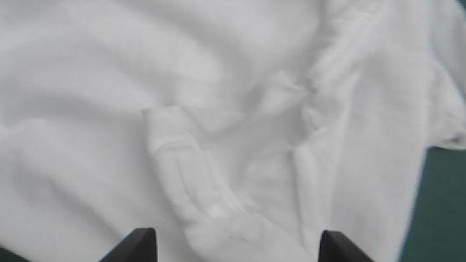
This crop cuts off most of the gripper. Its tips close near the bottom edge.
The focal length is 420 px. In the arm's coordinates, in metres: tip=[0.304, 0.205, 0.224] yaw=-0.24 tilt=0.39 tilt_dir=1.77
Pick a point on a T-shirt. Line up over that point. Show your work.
T-shirt: at (216, 119)
Spot straight below the gripper: (271, 202)
Offset right in the image ~ -0.036 m
Offset up in the image ~ 0.050 m
Image right, in the arm's axes = (cos(yaw), sin(yaw)) = (cos(-0.24), sin(-0.24)) = (0.971, -0.238)
Image up, in the arm's axes = (-sin(yaw), cos(yaw)) = (0.238, 0.971)
Move = offset right * image right + offset up * image up = -0.036 * (0.971, -0.238) + 0.050 * (0.238, 0.971) = (-0.023, 0.057) m
Goal = tip + move = (0.304, 0.205) + (-0.023, 0.057) = (0.281, 0.262) m
Distance to move = sqrt((-0.023)**2 + 0.057**2) = 0.061 m
Already lined up (within 0.02 m)? 0.061 >= 0.02, so no
